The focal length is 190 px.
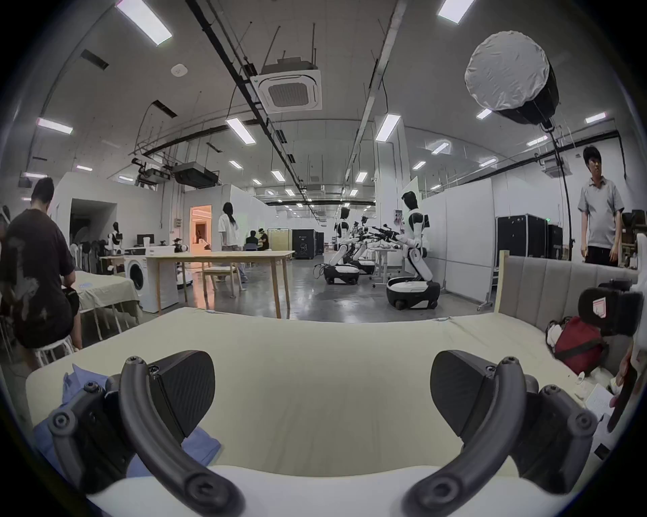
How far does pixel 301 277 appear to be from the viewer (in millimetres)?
4640

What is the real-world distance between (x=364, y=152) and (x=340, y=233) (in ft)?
16.00

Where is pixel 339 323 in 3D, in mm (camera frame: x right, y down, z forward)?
(78, 321, 916)

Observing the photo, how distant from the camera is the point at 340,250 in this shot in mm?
3772

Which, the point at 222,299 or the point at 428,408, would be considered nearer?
the point at 428,408

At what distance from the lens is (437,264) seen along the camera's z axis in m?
3.07

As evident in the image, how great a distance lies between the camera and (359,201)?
26.429ft

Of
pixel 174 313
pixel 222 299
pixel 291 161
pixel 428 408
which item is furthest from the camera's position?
pixel 291 161

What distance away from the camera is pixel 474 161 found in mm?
5782

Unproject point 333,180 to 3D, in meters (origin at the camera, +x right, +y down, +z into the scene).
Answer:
(0.498, -4.111, 9.422)

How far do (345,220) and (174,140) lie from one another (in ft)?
16.72

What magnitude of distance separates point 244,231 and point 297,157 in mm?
4231

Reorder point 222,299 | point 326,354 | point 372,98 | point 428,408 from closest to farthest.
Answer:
point 428,408 < point 326,354 < point 222,299 < point 372,98

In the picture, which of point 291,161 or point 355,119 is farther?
point 291,161

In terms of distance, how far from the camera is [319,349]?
66.5 centimetres

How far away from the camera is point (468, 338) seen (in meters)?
0.62

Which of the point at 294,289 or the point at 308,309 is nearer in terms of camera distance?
the point at 308,309

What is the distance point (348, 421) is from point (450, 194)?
11.123 feet

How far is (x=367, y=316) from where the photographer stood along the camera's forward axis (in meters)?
2.14

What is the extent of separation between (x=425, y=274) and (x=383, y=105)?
5173 millimetres

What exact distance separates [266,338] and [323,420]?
0.48 metres

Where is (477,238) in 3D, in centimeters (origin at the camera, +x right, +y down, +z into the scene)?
(216.7, -29.8, 213.6)

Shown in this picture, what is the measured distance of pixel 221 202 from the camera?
627.2 centimetres
